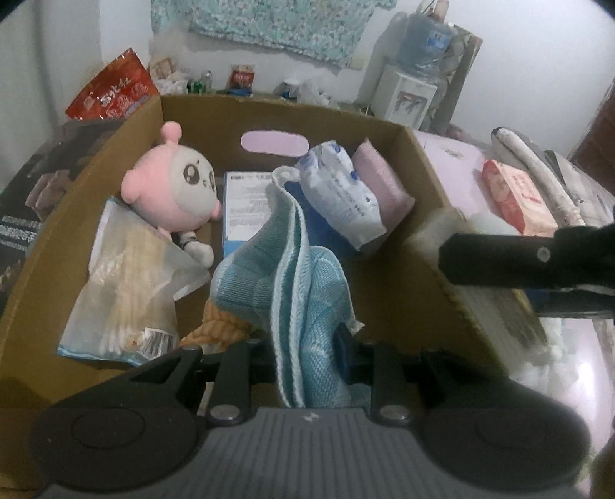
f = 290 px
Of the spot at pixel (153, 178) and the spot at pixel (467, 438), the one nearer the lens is the spot at pixel (467, 438).
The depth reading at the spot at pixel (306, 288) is 12 centimetres.
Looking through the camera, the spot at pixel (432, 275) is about 21 centimetres away.
